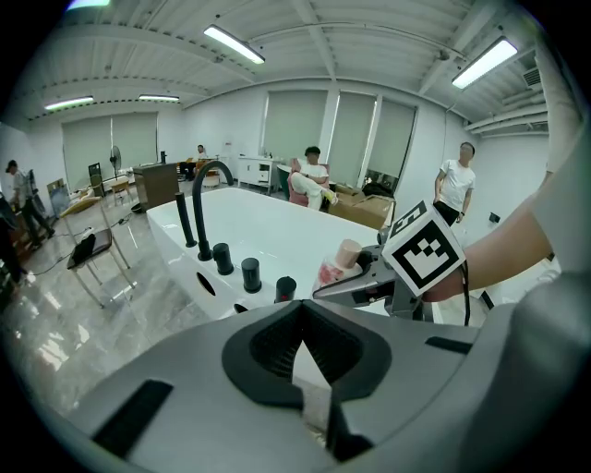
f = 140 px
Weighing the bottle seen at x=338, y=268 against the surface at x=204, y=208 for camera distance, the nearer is the bottle seen at x=338, y=268.
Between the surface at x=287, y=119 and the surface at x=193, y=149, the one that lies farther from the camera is the surface at x=193, y=149.
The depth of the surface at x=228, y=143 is 10.0 ft.
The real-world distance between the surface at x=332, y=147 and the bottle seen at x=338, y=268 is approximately 10.8 ft.
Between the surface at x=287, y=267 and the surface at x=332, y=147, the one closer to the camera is the surface at x=287, y=267.
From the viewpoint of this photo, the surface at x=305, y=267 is 3.4 ft away.
